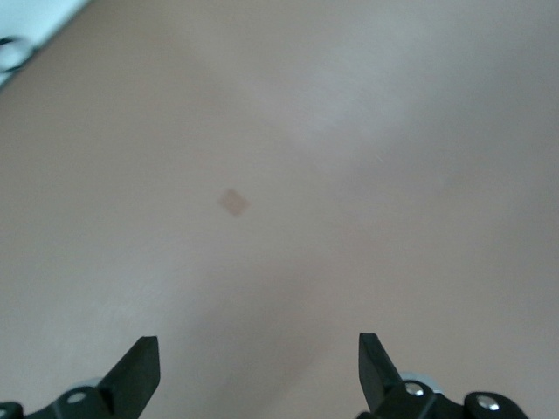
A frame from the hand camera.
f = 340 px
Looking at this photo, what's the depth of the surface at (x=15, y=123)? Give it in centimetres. 39.0 centimetres
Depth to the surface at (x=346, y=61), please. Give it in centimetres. 38.5 centimetres
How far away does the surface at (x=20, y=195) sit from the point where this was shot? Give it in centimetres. 39.4 centimetres
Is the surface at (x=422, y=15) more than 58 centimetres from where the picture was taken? Nope
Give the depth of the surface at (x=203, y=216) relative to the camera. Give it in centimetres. 39.5 centimetres
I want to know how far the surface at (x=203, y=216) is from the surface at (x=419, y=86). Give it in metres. 0.291 metres
